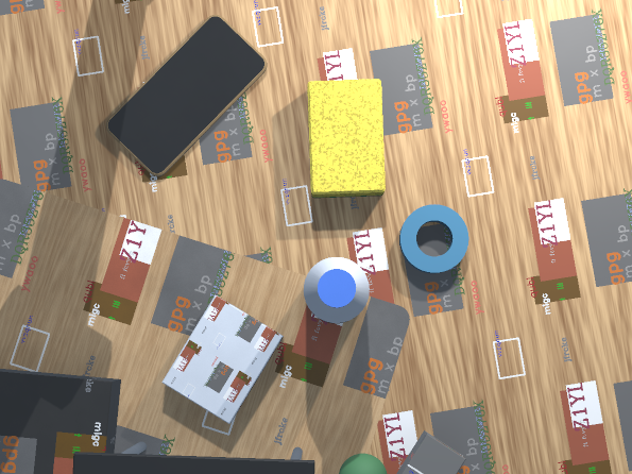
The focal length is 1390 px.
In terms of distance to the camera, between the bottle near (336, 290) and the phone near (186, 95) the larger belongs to the phone.
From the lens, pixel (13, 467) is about 1.17 metres away.
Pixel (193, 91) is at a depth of 1.24 metres.
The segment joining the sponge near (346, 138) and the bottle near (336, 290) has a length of 0.18 metres.
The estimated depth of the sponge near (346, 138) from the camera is 1.21 metres.
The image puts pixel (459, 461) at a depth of 1.18 metres.
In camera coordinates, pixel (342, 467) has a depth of 1.20 metres.
